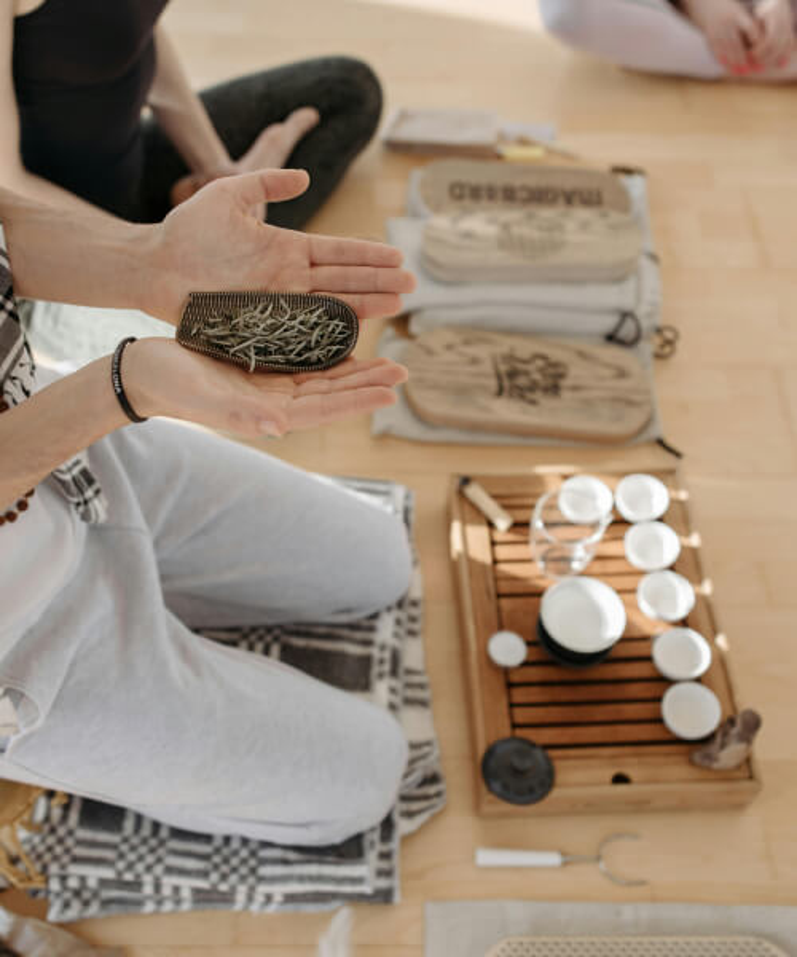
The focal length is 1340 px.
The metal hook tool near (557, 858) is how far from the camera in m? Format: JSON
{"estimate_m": 1.46}
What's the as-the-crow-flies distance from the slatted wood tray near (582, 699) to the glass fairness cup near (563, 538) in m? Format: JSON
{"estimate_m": 0.19}
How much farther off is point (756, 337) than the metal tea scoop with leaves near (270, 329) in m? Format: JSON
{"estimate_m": 0.73}
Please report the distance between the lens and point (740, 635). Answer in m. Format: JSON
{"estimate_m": 1.63}
